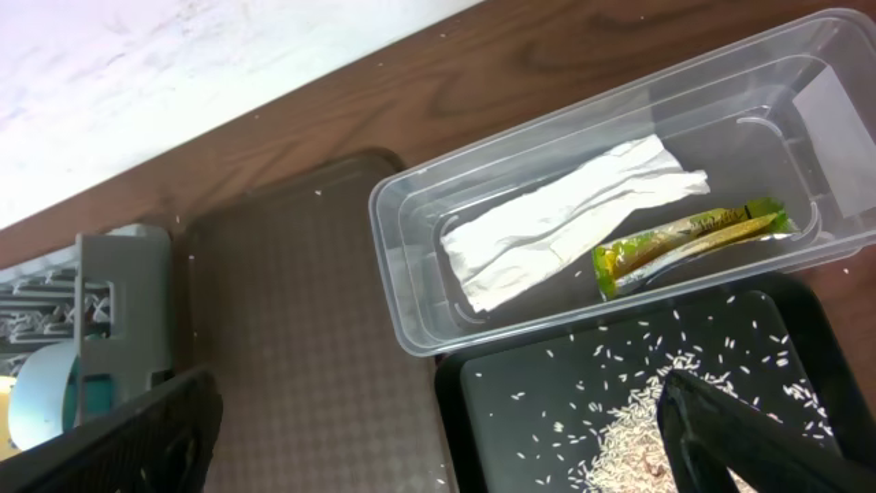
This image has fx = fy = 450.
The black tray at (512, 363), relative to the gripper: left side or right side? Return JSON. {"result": "right"}
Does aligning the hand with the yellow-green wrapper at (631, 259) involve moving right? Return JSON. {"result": true}
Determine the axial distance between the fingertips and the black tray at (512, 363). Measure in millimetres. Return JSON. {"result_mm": 229}
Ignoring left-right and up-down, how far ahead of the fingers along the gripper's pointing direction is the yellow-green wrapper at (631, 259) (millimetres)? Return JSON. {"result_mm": 232}
